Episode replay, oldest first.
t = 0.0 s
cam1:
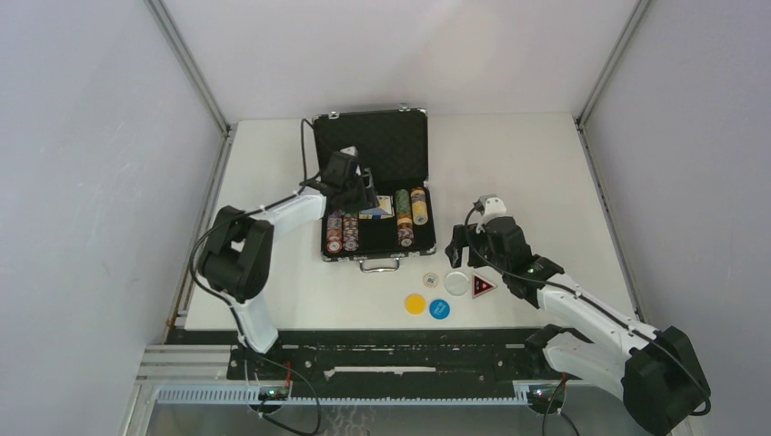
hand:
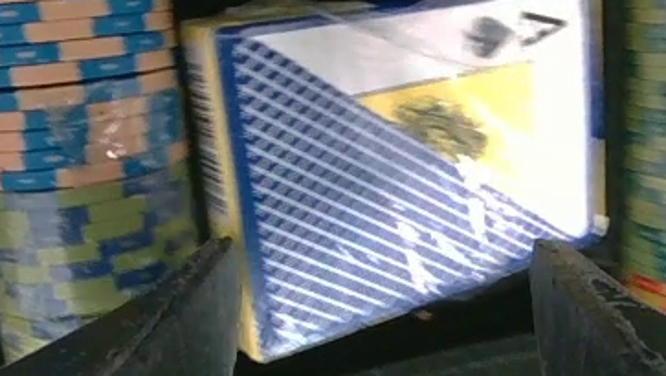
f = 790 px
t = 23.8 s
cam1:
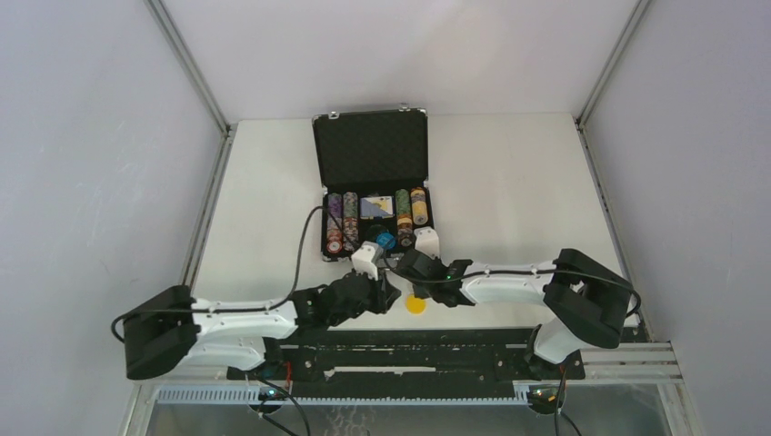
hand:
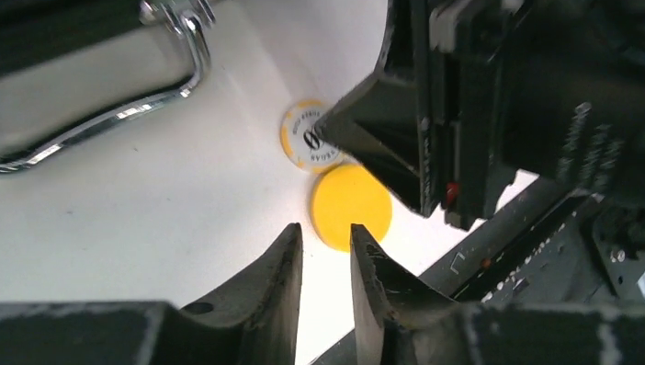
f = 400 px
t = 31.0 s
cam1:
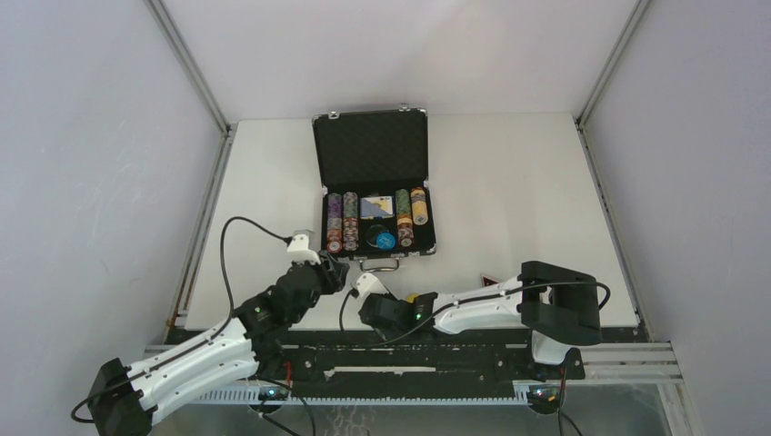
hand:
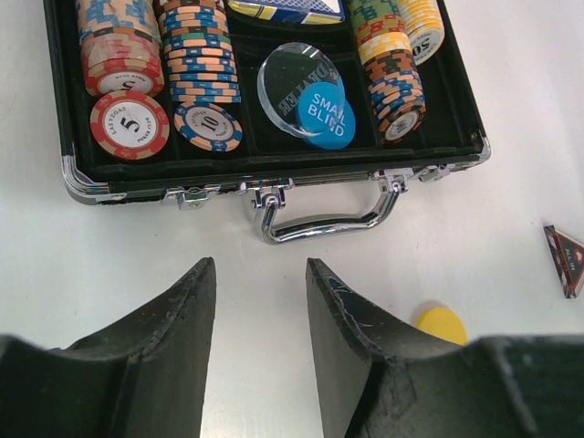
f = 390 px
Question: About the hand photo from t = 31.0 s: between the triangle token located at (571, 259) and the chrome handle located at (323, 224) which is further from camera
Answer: The triangle token.

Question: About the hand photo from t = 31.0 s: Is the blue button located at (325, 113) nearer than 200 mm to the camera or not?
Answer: No.

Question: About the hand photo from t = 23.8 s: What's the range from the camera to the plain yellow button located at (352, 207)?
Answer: 220 mm.

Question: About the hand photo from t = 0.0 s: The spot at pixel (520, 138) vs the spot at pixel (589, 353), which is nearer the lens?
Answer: The spot at pixel (589, 353).

